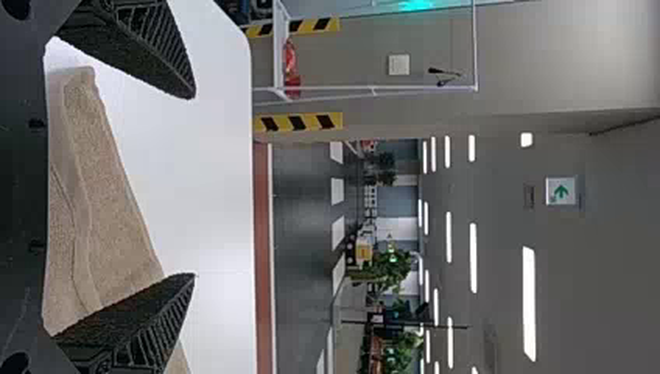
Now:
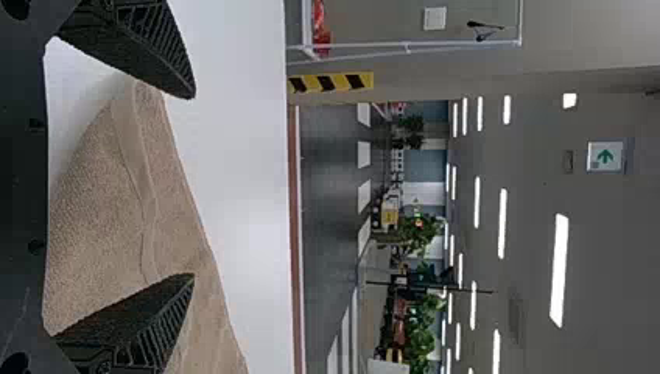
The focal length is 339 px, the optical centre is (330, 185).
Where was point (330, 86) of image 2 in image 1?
[301, 125]
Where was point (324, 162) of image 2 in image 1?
[297, 199]
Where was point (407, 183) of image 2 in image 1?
[380, 218]
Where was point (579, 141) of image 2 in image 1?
[538, 176]
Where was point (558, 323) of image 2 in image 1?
[531, 358]
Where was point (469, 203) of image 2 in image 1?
[441, 238]
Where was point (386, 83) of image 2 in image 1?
[355, 123]
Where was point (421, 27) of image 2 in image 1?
[386, 72]
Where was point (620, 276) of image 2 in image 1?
[584, 307]
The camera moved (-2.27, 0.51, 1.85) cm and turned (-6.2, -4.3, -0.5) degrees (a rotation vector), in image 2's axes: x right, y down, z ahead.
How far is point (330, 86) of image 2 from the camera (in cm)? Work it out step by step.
Same point in image 1: (301, 125)
Lens distortion: small
Without the rotation = (301, 125) rotated by (6.2, 4.3, 0.5) degrees = (327, 86)
Shift in x = 327 - 330 = -3 px, too small to triangulate
Depth: about 220.6 cm
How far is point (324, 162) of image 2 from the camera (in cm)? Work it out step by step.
Same point in image 1: (297, 199)
Lens distortion: small
Without the rotation = (297, 199) rotated by (6.2, 4.3, 0.5) degrees = (323, 162)
Shift in x = 323 - 324 = -1 px, too small to triangulate
Depth: about 426.6 cm
